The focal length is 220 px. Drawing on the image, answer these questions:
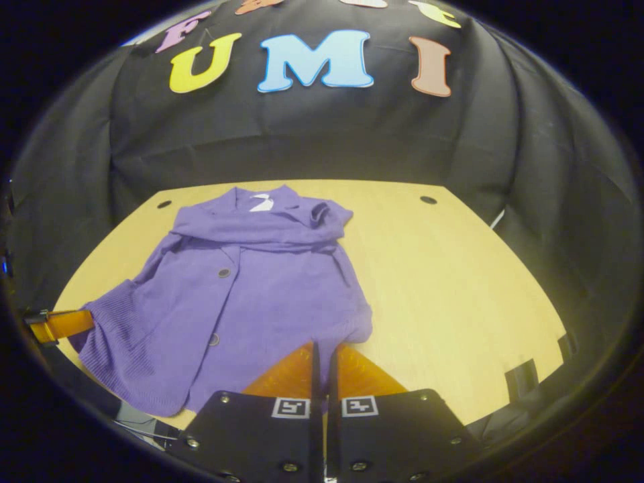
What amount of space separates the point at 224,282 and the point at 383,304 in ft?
0.766

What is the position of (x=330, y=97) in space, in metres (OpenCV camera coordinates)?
(0.024, -0.492, 0.512)

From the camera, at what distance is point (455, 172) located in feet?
2.115

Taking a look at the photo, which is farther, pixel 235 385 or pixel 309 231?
pixel 309 231

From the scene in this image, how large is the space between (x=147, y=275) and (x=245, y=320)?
0.212 m

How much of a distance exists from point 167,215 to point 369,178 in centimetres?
65.6

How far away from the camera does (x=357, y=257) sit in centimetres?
36.9

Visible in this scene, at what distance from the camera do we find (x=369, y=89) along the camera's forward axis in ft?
1.585

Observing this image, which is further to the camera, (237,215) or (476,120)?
(476,120)

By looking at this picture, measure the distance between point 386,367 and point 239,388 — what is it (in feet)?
0.551

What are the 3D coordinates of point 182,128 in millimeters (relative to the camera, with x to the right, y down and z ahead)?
(-507, -472, 559)

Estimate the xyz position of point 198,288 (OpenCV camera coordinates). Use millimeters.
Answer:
(-186, 78, 278)

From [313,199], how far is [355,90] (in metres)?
0.414

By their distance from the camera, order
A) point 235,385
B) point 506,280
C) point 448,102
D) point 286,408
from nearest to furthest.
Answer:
point 286,408 → point 235,385 → point 506,280 → point 448,102

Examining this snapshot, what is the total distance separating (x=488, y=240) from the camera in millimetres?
410

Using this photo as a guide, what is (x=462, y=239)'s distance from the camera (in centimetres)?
41.5

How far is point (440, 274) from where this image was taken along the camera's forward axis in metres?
0.328

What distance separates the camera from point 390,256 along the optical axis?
0.370m

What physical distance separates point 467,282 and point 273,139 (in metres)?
0.681

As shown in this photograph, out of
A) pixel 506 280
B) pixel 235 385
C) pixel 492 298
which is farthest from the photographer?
pixel 506 280

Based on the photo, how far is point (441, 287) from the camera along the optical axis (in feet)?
0.998

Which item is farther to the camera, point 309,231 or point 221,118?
point 221,118

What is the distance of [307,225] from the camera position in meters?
0.402
